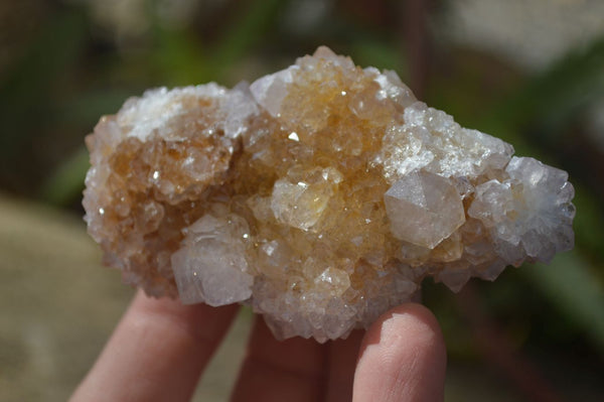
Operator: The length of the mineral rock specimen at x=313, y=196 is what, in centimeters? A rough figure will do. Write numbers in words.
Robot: Nine centimetres.
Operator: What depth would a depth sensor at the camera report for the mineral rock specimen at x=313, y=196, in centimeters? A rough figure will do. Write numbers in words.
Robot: Nineteen centimetres.
